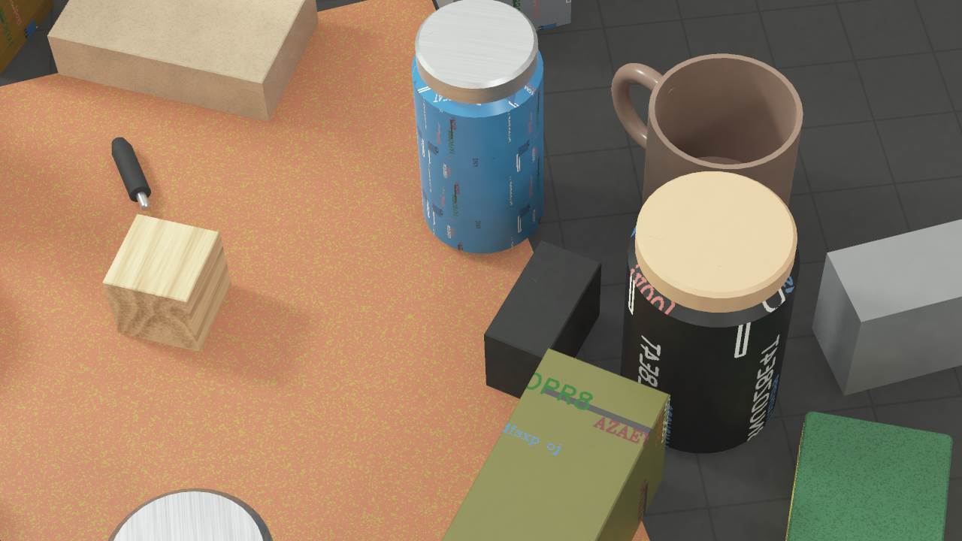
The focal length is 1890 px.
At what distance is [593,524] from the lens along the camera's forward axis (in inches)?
32.69

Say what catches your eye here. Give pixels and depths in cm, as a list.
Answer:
- jar [479,125]: 92.8 cm
- plug [131,172]: 104.4 cm

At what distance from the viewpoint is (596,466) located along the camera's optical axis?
84.8 centimetres

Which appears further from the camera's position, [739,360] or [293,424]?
[293,424]

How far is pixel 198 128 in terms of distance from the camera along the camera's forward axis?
1.08 metres

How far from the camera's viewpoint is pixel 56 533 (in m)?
0.92

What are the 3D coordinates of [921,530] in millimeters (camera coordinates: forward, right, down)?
(881, 206, 121)

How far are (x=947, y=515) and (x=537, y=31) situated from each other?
381 mm

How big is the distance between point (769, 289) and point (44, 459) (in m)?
0.37

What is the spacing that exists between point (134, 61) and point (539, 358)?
315 millimetres

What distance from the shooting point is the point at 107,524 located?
0.93 m

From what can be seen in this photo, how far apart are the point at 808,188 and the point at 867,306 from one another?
14.2cm

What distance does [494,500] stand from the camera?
839 mm

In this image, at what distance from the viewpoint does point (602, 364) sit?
97.6cm

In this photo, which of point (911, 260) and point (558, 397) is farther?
point (911, 260)

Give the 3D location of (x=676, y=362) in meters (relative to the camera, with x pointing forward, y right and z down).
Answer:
(0.878, 0.091, 0.043)

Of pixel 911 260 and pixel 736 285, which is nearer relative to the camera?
pixel 736 285

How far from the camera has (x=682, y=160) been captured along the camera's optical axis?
3.117ft
